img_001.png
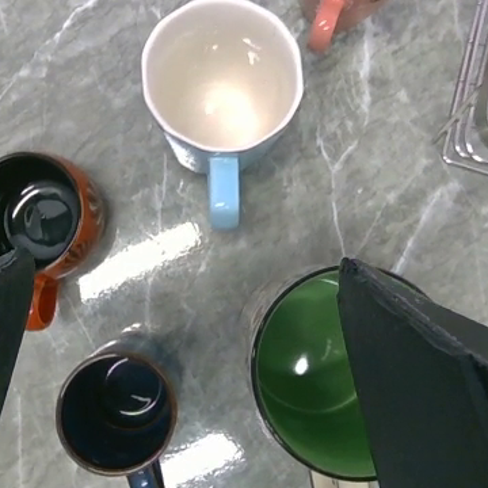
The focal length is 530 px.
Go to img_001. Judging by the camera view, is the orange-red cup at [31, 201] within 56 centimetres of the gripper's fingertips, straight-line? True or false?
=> True
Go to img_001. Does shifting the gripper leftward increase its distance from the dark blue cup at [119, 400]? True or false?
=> False
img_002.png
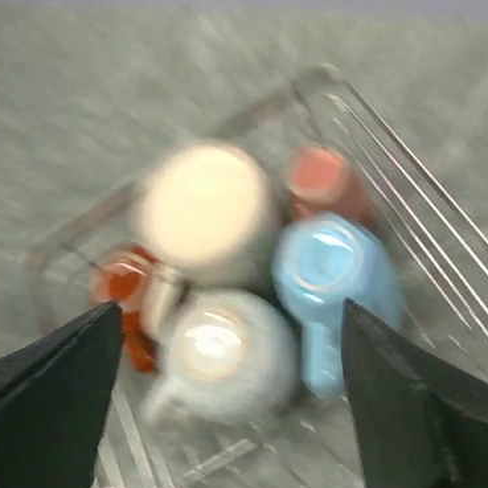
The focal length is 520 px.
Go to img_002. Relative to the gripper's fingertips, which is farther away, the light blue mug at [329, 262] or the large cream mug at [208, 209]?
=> large cream mug
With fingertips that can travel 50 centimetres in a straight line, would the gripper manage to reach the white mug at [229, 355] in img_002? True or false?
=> True
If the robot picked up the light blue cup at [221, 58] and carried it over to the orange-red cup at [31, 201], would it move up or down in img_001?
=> down
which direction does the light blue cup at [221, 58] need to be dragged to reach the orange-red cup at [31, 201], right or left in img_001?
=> left
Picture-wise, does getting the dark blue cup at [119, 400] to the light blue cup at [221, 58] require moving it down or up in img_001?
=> up
